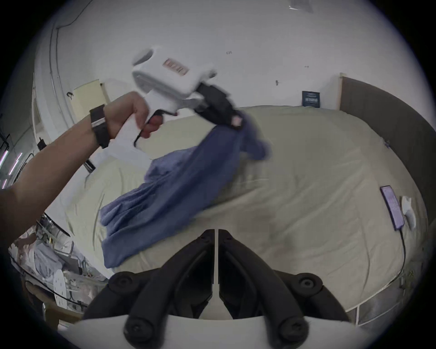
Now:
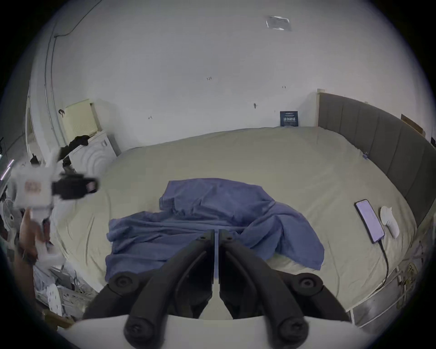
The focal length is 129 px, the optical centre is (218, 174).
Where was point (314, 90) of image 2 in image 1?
[337, 73]
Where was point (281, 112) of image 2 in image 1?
[303, 92]
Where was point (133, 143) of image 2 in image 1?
hidden
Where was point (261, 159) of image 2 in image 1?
[288, 134]
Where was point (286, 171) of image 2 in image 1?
[315, 147]
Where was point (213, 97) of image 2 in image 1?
[233, 72]
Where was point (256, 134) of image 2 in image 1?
[278, 111]
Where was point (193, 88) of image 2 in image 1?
[211, 62]
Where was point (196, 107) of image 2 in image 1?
[215, 81]
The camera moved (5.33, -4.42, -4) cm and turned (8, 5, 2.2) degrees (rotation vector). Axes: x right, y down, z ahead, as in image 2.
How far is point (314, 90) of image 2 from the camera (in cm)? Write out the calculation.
In image 1: (337, 73)
Lens distortion: too large to triangulate
Depth by eye ≈ 76.9 cm
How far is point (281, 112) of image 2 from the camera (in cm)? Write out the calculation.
In image 1: (303, 92)
Lens distortion: too large to triangulate
Depth by eye ≈ 95.1 cm
